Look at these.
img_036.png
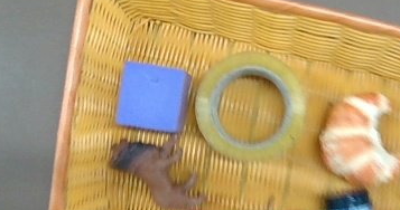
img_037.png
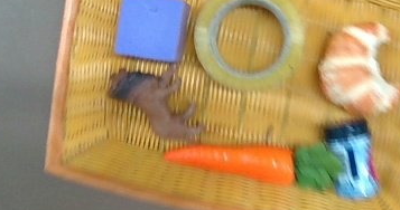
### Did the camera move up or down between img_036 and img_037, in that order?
down

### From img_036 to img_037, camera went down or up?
down

